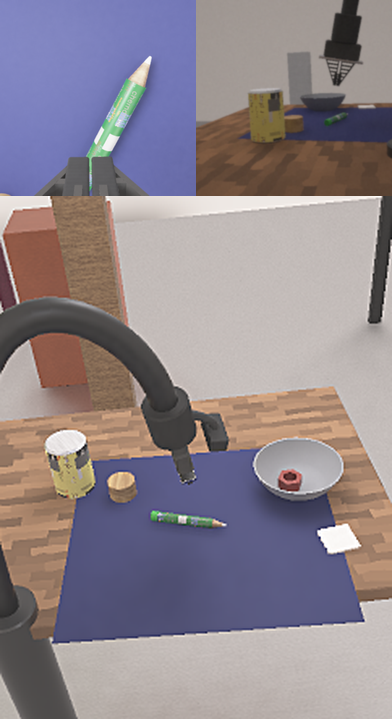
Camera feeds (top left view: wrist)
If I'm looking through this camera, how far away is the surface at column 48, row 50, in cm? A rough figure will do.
Roughly 19 cm

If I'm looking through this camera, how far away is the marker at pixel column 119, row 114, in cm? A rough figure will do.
Roughly 17 cm

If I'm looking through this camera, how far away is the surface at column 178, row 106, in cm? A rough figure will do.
Roughly 18 cm

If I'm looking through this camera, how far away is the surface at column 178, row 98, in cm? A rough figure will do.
Roughly 18 cm

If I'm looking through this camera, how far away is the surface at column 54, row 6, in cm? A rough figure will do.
Roughly 18 cm

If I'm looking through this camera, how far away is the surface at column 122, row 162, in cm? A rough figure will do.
Roughly 19 cm

